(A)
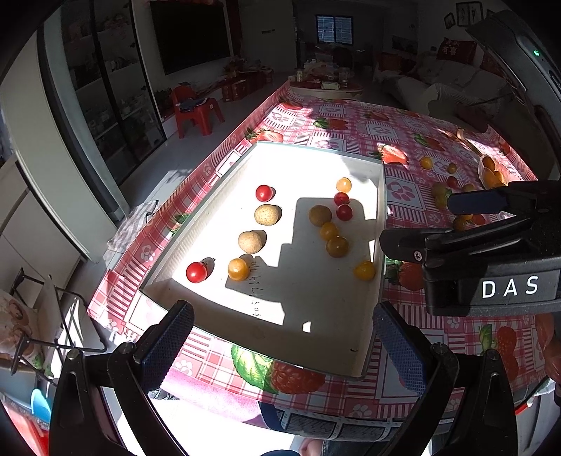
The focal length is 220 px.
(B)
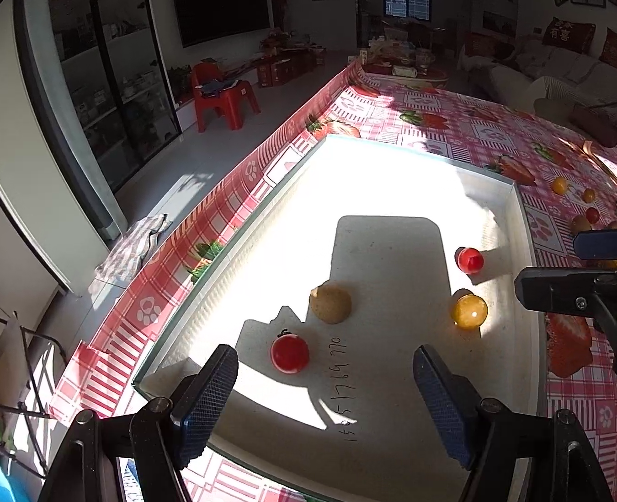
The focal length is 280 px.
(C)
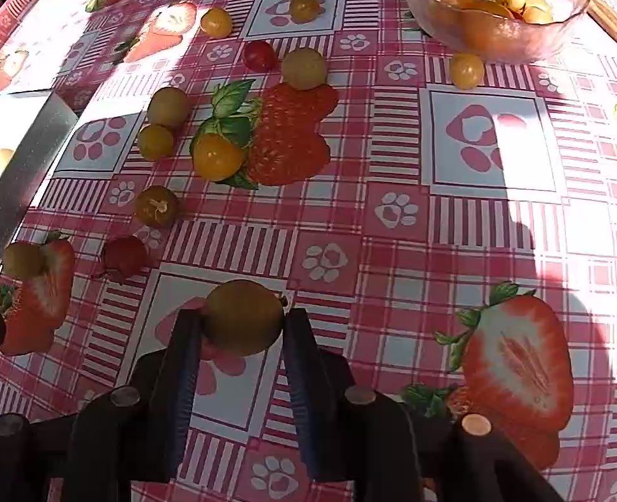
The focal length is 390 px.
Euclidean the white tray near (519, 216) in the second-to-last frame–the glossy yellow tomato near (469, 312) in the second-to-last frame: 11.9 cm
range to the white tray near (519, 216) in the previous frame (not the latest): 19.4 cm
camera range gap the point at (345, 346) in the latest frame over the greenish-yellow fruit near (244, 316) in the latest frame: 4.0 cm
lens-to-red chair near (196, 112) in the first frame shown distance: 163.5 cm
